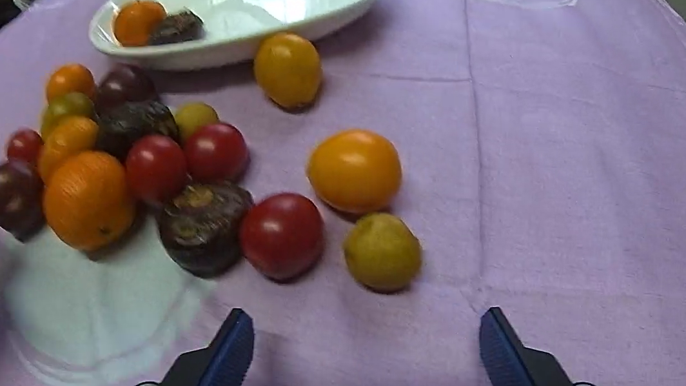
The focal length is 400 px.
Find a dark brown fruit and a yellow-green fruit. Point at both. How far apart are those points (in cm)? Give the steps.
Dark brown fruit: at (176, 28), depth ≈ 22.9 cm
Yellow-green fruit: at (383, 252), depth ≈ 13.6 cm
Difference in the image plane ≈ 19.4 cm
Depth difference = 22.9 - 13.6 = 9.3 cm
Straight-line distance = √(difference in the image plane² + depth difference²) = √(19.4² + 9.3²) = 21.5 cm
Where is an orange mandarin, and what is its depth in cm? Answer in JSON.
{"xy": [138, 22], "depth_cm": 23.7}
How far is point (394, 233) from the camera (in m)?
0.139
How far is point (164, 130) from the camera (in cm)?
16.4
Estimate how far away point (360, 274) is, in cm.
14.0
